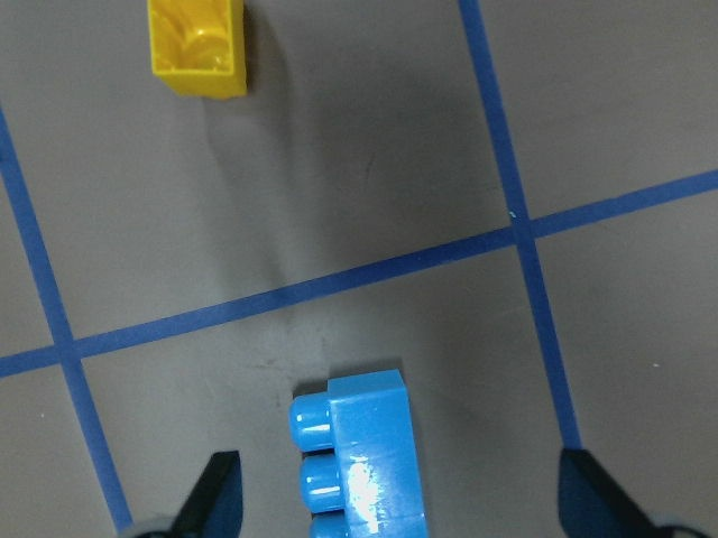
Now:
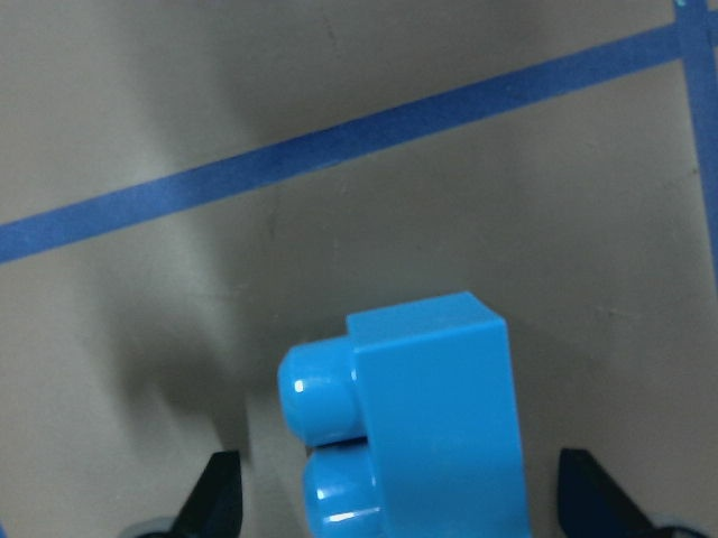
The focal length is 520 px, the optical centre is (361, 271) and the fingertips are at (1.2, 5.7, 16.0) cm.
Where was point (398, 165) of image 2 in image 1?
[358, 298]
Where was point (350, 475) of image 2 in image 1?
[325, 469]
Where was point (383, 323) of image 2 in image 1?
[346, 385]
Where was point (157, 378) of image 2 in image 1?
[221, 412]
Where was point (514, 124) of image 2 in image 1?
[421, 278]
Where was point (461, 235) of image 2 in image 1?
[394, 337]
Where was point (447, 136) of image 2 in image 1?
[384, 283]
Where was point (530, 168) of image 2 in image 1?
[431, 302]
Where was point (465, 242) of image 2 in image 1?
[396, 341]
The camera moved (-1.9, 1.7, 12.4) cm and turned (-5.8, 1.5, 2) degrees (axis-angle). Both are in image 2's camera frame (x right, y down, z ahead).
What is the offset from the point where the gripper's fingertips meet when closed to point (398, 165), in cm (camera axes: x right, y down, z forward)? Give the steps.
Match in image 1: (358, 298)
Lens distortion: small
Without the rotation = (358, 298) rotated by (5.8, -1.5, -2) degrees = (344, 246)
Disparity in y = 246 - 165 = 81 px
Pixels from centre = 246 - 271 = -25 px
Depth = (focal length * move down - pixels from centre * move ahead) / disparity = (520 * 1.7 - (-25) * 12.4) / 81 = (884 - (-310)) / 81 = 1194 / 81 = 14.7 cm
Right of the camera = (x - centre x) * depth / focal length = (398 - 361) * 14.7 / 520 = 1.0 cm
Down from the camera = (y - centre y) * depth / focal length = (165 - 271) * 14.7 / 520 = -3.0 cm
From the fingertips = (right, down, depth) - fingertips = (1.0, -3.0, 14.7) - (1.2, 5.7, 16.0) = (-0.2, -8.7, -1.3) cm
If I closed now, would that point be between the fingertips? no
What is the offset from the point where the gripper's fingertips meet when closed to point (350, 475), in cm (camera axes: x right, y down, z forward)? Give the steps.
Match in image 1: (325, 469)
Lens distortion: small
Without the rotation = (325, 469) rotated by (5.8, -1.5, -2) degrees = (319, 412)
Disparity in y = 412 - 475 = -63 px
Pixels from centre = 412 - 271 = 141 px
Depth = (focal length * move down - pixels from centre * move ahead) / disparity = (520 * 1.7 - 141 * 12.4) / (-63) = (884 - 1748.4) / (-63) = -864.4 / (-63) = 13.7 cm
Right of the camera = (x - centre x) * depth / focal length = (350 - 361) * 13.7 / 520 = -0.3 cm
Down from the camera = (y - centre y) * depth / focal length = (475 - 271) * 13.7 / 520 = 5.4 cm
From the fingertips = (right, down, depth) - fingertips = (-0.3, 5.4, 13.7) - (1.2, 5.7, 16.0) = (-1.5, -0.3, -2.3) cm
If I closed now, would that point be between the fingertips? yes
